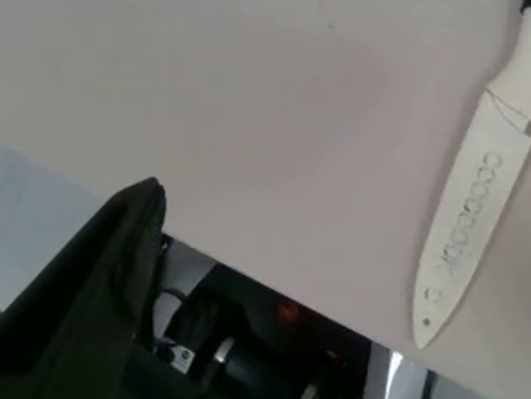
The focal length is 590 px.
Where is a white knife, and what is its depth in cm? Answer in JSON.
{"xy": [499, 141], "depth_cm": 24.6}
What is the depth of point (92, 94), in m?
0.30
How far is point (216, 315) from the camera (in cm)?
88.6
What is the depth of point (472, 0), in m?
0.25
